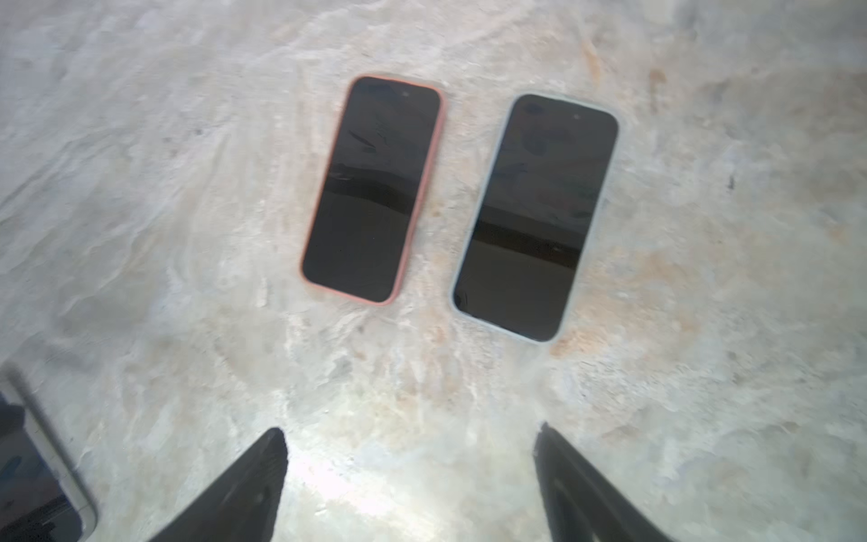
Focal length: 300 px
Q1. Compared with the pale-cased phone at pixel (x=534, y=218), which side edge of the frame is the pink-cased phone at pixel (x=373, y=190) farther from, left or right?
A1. Right

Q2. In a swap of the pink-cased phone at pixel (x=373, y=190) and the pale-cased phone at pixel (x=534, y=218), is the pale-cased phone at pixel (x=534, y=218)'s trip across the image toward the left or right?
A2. Left

